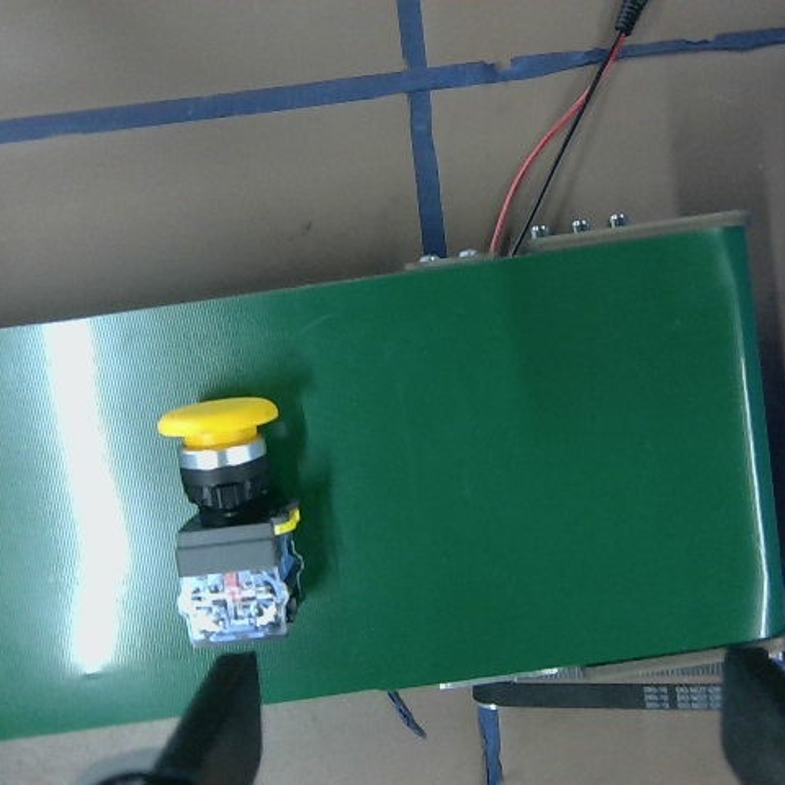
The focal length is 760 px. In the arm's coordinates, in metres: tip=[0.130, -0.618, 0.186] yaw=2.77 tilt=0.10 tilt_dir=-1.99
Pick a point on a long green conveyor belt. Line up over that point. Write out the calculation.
Long green conveyor belt: pixel (519, 448)
Spot straight below the gripper: (462, 548)
Gap right in the picture ≈ 0.020 m
Gap up in the picture ≈ 0.036 m
Picture right, in the arm's axes = (cos(yaw), sin(yaw)) = (cos(2.77), sin(2.77)) = (-0.932, 0.363)
Picture up, in the arm's axes = (-sin(yaw), cos(yaw)) = (-0.363, -0.932)
Move = gap right * picture right + gap up * picture up = 0.020 * (-0.932, 0.363) + 0.036 * (-0.363, -0.932) = (-0.032, -0.026) m
New position = tip + move = (0.130, -0.618) + (-0.032, -0.026) = (0.098, -0.644) m
Length of the move = sqrt((-0.032)^2 + (-0.026)^2) = 0.041 m
Lined up already (within 0.02 m)? 0.041 >= 0.02, so no
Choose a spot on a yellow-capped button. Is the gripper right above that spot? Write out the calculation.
Yellow-capped button: pixel (221, 424)
Spot straight below the gripper: (462, 548)
Gap right in the picture ≈ -0.082 m
Gap up in the picture ≈ 0.048 m
Picture right, in the arm's axes = (cos(yaw), sin(yaw)) = (cos(2.77), sin(2.77)) = (-0.932, 0.363)
Picture up, in the arm's axes = (-sin(yaw), cos(yaw)) = (-0.363, -0.932)
Move = gap right * picture right + gap up * picture up = -0.082 * (-0.932, 0.363) + 0.048 * (-0.363, -0.932) = (0.059, -0.075) m
New position = tip + move = (0.130, -0.618) + (0.059, -0.075) = (0.189, -0.693) m
Length of the move = sqrt(0.059^2 + (-0.075)^2) = 0.095 m
Lined up (within 0.02 m)? 0.095 >= 0.02, so no
